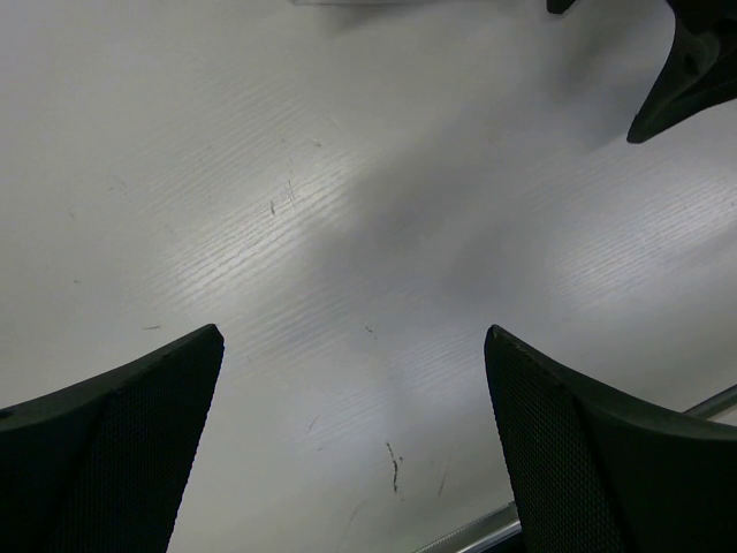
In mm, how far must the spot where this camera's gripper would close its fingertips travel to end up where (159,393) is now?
63

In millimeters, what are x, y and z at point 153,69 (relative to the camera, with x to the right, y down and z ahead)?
(-131, -129, 273)

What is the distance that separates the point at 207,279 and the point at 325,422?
127mm

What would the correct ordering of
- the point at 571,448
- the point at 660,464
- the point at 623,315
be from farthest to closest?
the point at 623,315 → the point at 571,448 → the point at 660,464

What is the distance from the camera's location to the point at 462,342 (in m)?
0.308

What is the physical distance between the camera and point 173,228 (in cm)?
29.1

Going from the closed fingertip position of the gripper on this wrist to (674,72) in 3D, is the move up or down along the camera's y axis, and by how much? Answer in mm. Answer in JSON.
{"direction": "up", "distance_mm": 96}

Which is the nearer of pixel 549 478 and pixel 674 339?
pixel 549 478

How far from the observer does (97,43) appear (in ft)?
0.886

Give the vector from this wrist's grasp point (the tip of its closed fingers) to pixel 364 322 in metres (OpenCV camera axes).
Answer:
(0.003, 0.011, 0.155)

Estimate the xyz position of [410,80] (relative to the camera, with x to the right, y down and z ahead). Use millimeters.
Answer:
(26, -123, 277)

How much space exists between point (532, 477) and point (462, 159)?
22.1 centimetres

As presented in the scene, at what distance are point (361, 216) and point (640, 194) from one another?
0.598 feet

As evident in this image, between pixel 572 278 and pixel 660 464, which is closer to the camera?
pixel 660 464

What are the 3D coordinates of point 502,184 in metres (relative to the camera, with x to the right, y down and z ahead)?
(0.086, -0.061, 0.289)

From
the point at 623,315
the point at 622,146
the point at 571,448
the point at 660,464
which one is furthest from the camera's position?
the point at 623,315

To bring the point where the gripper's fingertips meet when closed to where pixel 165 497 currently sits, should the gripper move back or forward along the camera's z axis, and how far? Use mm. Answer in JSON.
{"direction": "back", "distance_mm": 42}

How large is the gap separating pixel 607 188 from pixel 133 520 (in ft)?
0.996

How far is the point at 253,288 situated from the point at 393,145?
5.07 inches

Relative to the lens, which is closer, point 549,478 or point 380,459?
point 549,478

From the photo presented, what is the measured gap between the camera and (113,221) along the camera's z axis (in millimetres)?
289

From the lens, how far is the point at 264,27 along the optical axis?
0.886 ft

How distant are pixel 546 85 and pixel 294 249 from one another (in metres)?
0.188

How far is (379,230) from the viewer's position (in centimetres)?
29.3

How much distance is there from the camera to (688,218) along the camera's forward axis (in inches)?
11.61

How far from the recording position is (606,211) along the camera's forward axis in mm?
293

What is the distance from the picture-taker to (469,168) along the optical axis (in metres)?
0.287
